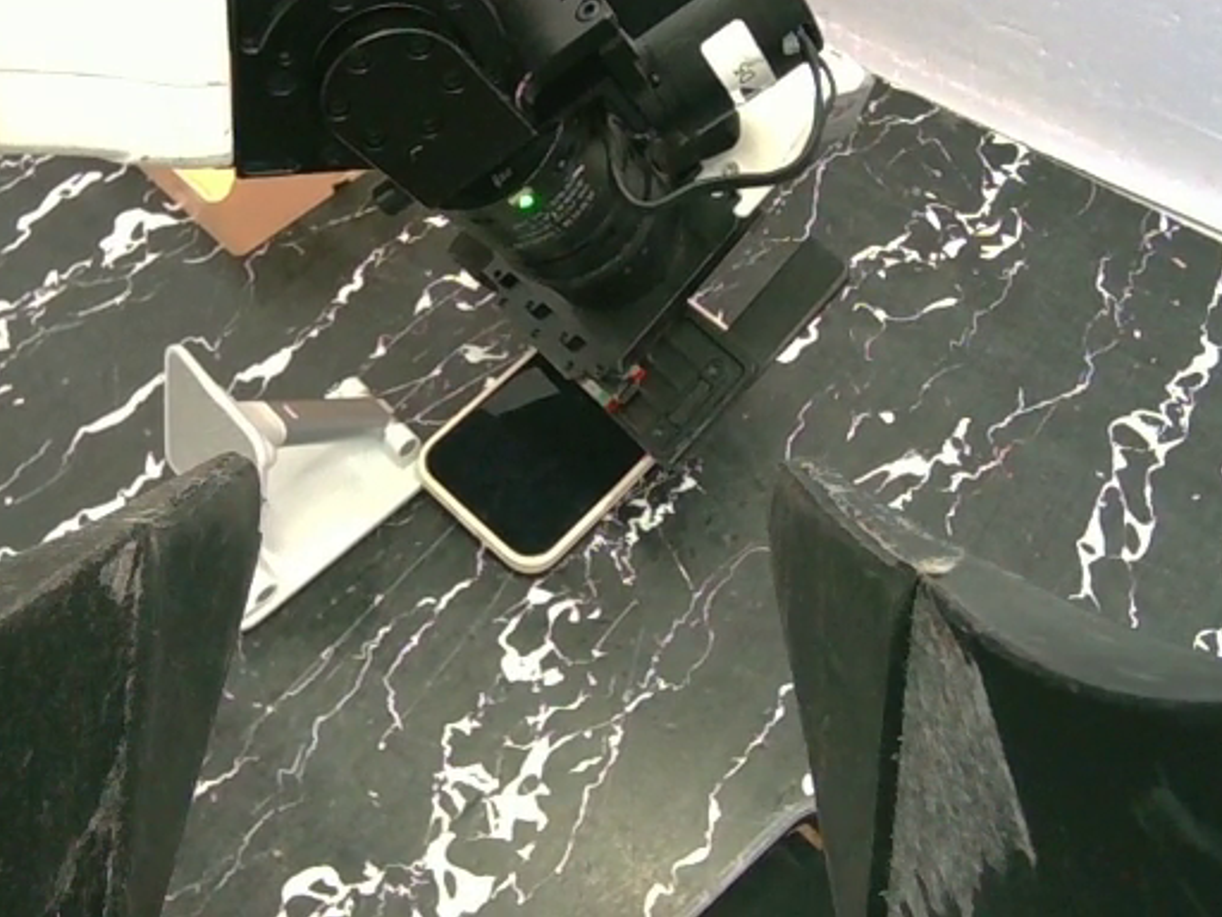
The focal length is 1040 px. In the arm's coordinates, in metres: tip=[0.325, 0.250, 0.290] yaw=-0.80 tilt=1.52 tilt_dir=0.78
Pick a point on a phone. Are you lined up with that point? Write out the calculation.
Phone: pixel (535, 464)
Going straight down, the gripper lands at: (577, 865)
Error right in the picture ≈ -0.015 m
Error up in the picture ≈ 0.155 m
Picture right, in the arm's axes = (cos(yaw), sin(yaw)) = (cos(-0.80), sin(-0.80)) = (0.697, -0.717)
Picture up, in the arm's axes = (-sin(yaw), cos(yaw)) = (0.717, 0.697)
Move = error right × picture right + error up × picture up = -0.015 × (0.697, -0.717) + 0.155 × (0.717, 0.697) = (0.101, 0.119) m
Goal = tip + move = (0.325, 0.250) + (0.101, 0.119) = (0.426, 0.369) m
Distance to move = √(0.101² + 0.119²) = 0.156 m
Lined up (within 0.02 m)? 0.156 ≥ 0.02, so no
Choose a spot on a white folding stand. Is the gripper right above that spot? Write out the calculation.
White folding stand: pixel (311, 476)
Going straight down, the gripper lands at: (577, 865)
Error right in the picture ≈ -0.113 m
Error up in the picture ≈ 0.154 m
Picture right, in the arm's axes = (cos(yaw), sin(yaw)) = (cos(-0.80), sin(-0.80)) = (0.697, -0.717)
Picture up, in the arm's axes = (-sin(yaw), cos(yaw)) = (0.717, 0.697)
Move = error right × picture right + error up × picture up = -0.113 × (0.697, -0.717) + 0.154 × (0.717, 0.697) = (0.032, 0.188) m
Goal = tip + move = (0.325, 0.250) + (0.032, 0.188) = (0.357, 0.438) m
Distance to move = √(0.032² + 0.188²) = 0.191 m
Lined up (within 0.02 m)? 0.191 ≥ 0.02, so no
